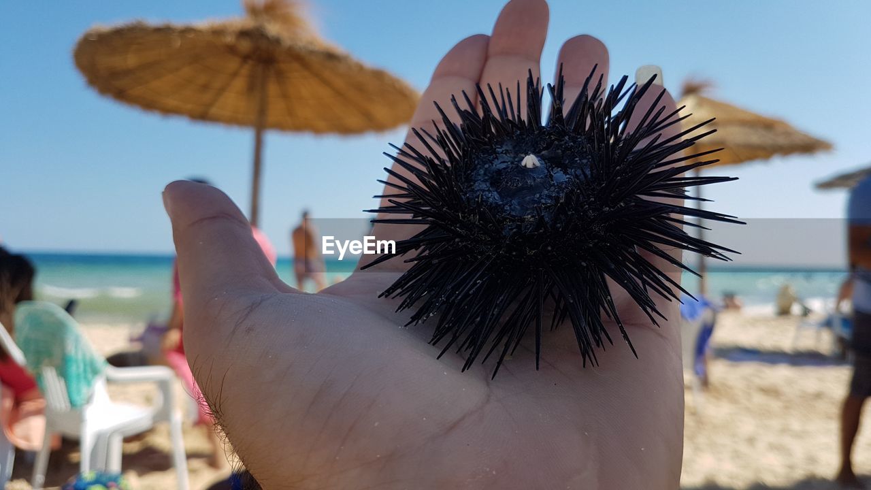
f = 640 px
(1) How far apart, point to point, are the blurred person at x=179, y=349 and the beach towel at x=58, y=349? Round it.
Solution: About 75 centimeters.
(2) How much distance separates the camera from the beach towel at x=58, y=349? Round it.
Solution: About 285 centimeters.
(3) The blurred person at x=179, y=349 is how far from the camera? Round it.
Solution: About 355 centimeters.
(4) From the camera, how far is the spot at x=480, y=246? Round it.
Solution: About 151 centimeters.
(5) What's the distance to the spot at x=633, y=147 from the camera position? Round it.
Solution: About 151 centimeters.
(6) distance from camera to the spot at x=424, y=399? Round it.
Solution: About 135 centimeters.
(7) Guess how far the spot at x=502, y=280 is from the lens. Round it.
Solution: About 150 centimeters.
